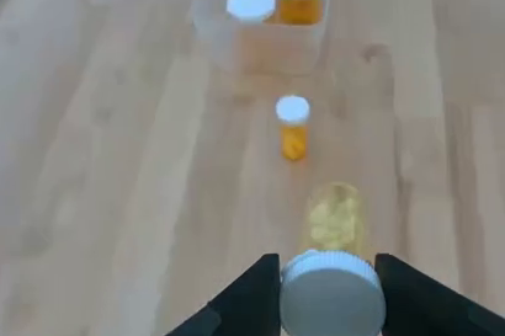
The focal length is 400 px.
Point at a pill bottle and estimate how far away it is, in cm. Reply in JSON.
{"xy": [299, 14], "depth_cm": 38.0}
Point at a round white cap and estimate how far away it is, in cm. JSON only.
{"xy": [292, 107], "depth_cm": 31.3}
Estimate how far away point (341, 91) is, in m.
0.396
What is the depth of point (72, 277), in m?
0.320
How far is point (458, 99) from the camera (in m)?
0.387
